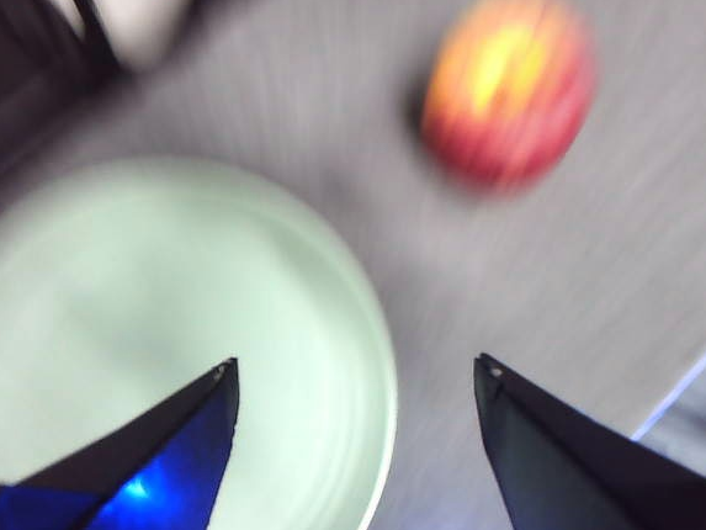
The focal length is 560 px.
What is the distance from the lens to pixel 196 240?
26.8 centimetres

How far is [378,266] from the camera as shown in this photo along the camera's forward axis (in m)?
0.273

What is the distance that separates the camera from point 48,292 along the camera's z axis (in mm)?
261

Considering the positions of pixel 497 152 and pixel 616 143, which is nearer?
pixel 497 152

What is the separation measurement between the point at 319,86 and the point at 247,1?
6.1 cm

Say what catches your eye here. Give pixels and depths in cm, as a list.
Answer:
- apple (509, 83): 22.3 cm
- green plate (165, 337): 26.0 cm

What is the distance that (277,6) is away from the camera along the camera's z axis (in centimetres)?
29.7

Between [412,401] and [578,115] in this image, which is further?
[412,401]

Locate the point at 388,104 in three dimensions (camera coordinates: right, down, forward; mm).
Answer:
(19, -83, 290)

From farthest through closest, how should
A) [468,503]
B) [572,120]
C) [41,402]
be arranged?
[41,402], [572,120], [468,503]

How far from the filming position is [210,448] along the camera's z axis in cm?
8.9

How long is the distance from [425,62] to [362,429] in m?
0.189

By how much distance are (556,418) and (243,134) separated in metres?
0.237

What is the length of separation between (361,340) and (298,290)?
3.8 cm

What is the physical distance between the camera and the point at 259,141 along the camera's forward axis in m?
0.284

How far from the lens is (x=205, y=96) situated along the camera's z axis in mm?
288

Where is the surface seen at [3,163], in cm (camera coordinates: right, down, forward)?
(-17.1, -5.0, 27.7)

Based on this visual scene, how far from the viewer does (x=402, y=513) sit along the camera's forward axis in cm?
25.2
